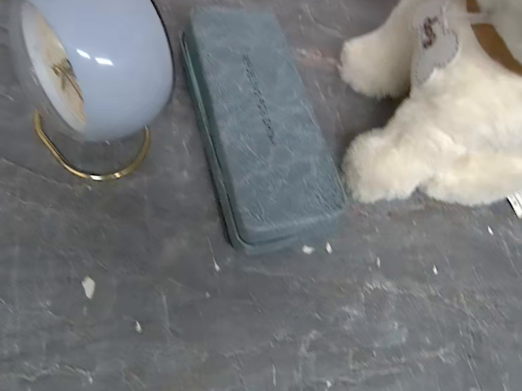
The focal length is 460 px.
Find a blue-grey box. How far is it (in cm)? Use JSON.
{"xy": [278, 186], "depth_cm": 26.1}
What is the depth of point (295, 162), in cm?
27.0
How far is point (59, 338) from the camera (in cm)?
23.3
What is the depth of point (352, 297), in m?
0.277
